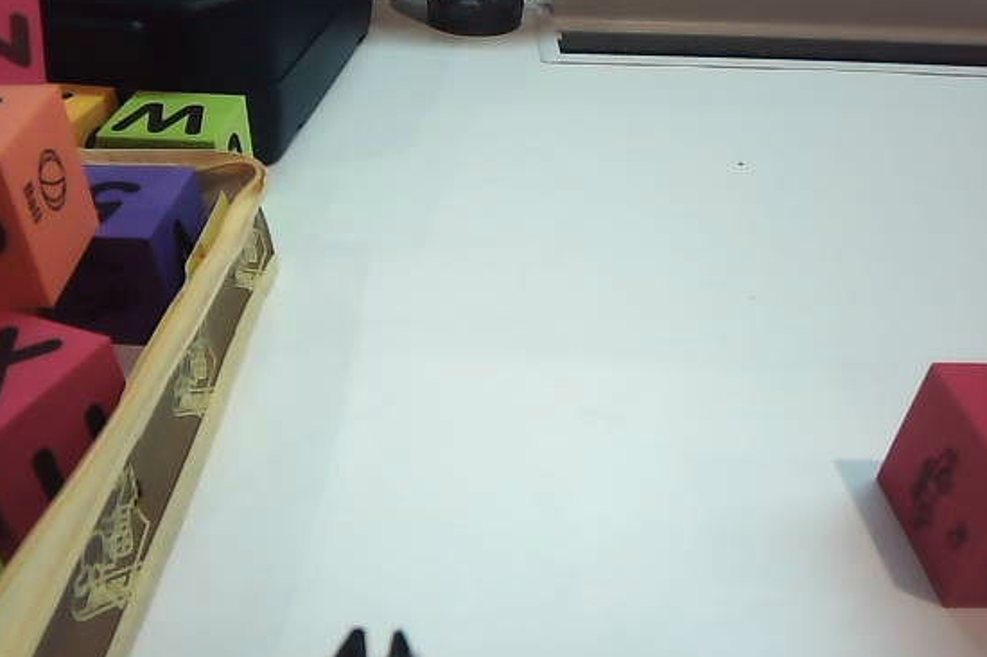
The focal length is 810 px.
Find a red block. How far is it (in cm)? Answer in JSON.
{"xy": [948, 469], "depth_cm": 23.4}
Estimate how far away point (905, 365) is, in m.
0.320
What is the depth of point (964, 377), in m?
0.237
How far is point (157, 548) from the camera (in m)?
0.242
